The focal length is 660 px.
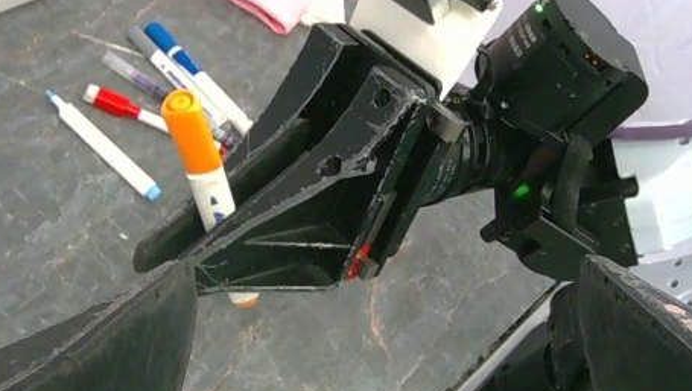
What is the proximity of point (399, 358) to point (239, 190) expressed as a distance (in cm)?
29.2

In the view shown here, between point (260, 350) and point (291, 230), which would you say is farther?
point (260, 350)

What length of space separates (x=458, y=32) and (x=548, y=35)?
58 mm

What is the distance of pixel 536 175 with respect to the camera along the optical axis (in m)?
0.344

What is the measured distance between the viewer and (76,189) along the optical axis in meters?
0.465

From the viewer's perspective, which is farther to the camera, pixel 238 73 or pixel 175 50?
pixel 238 73

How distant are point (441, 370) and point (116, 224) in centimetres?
27.3

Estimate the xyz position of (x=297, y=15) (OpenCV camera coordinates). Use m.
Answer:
(-0.050, -0.189, 0.695)

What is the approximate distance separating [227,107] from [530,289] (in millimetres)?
341

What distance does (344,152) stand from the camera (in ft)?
0.831

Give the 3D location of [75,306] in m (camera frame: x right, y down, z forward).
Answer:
(-0.165, 0.068, 0.416)

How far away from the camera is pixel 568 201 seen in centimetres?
33.0

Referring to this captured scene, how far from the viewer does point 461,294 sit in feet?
1.952

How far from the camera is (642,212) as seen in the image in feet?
1.096

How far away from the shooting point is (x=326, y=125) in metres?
0.279

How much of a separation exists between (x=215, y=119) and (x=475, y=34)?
0.336 m

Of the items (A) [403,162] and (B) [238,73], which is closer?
(A) [403,162]

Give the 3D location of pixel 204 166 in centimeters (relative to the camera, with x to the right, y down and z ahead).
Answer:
(-4.8, -1.0, 23.0)

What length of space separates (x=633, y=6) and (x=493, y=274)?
0.322m

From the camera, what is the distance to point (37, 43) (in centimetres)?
52.5

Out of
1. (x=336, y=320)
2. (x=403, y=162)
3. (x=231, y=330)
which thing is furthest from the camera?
(x=336, y=320)

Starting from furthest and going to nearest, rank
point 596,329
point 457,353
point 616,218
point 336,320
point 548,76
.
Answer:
point 457,353, point 336,320, point 616,218, point 548,76, point 596,329

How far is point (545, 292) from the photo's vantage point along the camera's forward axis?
65.9cm
